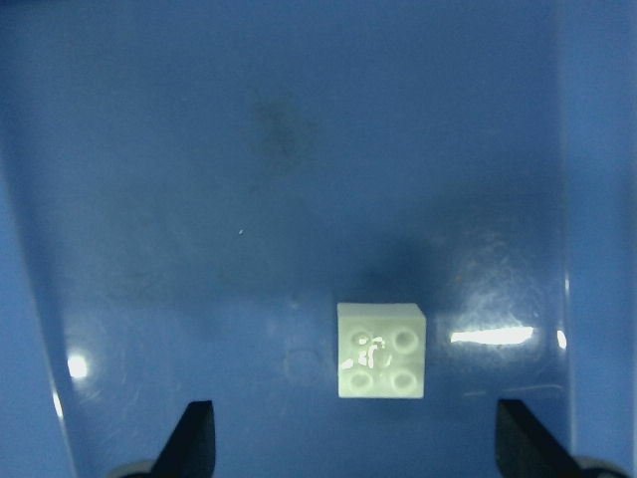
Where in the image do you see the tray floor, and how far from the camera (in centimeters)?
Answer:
<250, 199>, 18.4 centimeters
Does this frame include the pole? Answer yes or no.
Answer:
No
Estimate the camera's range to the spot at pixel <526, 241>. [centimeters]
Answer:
Approx. 18.3 centimeters
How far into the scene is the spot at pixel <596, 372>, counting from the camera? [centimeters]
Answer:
Approx. 17.9 centimeters
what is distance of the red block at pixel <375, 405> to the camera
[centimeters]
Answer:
I can't spot any red block.
